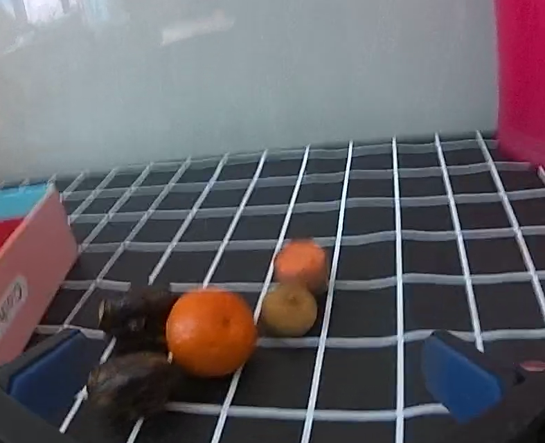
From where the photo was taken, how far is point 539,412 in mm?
71

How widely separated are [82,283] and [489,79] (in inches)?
15.39

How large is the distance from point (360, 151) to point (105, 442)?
1.065ft

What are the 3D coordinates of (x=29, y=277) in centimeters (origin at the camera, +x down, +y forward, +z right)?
(3.5, 29.3, -14.9)

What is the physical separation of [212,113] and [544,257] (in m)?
0.349

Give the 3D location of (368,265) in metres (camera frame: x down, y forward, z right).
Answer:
(0.026, 0.302, 0.057)

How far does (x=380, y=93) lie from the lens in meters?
0.469

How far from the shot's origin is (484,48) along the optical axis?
42.9 cm

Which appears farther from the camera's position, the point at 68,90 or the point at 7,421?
the point at 68,90

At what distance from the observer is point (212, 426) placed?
0.216 m

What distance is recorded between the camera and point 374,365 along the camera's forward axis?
23.2 cm

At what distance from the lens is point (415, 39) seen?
17.29 inches

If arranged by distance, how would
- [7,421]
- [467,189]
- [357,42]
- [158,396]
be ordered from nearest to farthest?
1. [7,421]
2. [158,396]
3. [467,189]
4. [357,42]

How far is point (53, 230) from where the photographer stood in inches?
13.05

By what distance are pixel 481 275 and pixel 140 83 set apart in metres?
0.385

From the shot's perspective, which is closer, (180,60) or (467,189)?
(467,189)

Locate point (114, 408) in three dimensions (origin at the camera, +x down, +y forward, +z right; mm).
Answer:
(83, 211, -69)

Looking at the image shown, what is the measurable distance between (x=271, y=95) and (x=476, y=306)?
0.309 meters

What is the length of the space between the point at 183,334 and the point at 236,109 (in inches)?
12.61

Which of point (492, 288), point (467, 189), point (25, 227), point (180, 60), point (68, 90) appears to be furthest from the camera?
point (68, 90)

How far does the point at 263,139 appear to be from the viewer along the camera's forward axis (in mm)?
513

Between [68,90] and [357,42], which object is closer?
[357,42]

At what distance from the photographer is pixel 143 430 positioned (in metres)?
0.218
